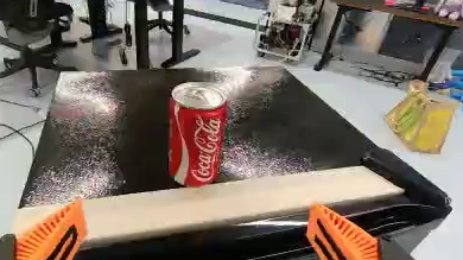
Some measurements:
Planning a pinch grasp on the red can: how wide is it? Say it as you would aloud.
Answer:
fifty-seven millimetres
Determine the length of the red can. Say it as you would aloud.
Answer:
one hundred twelve millimetres
